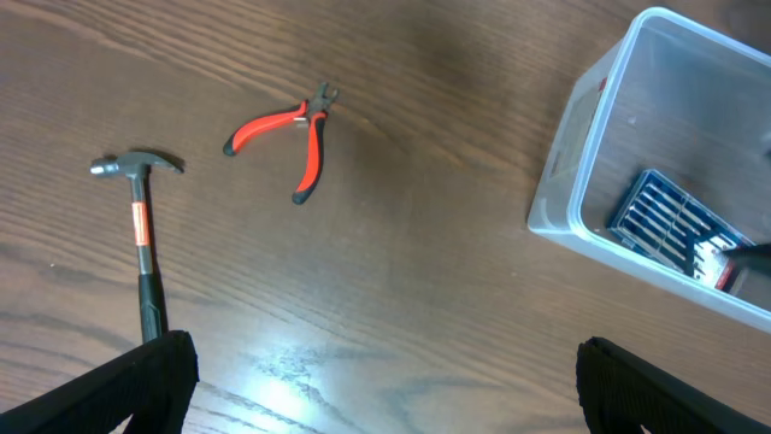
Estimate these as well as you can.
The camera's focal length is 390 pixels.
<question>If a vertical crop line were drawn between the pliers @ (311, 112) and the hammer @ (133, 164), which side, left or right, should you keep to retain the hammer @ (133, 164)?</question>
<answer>left</answer>
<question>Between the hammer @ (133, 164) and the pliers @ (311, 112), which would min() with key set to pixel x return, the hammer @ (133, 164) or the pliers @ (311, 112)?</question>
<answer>the hammer</answer>
